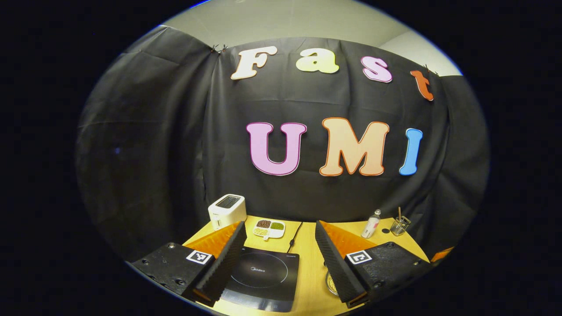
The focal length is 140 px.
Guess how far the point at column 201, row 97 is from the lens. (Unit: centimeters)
Roughly 64.2cm
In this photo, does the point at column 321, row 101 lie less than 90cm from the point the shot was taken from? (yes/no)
Yes
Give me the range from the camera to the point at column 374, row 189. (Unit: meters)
Roughly 0.590m
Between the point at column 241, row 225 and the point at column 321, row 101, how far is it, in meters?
Roughly 0.619m
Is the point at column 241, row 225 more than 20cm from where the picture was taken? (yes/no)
No
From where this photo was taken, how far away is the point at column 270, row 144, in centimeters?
Roughly 64.8cm
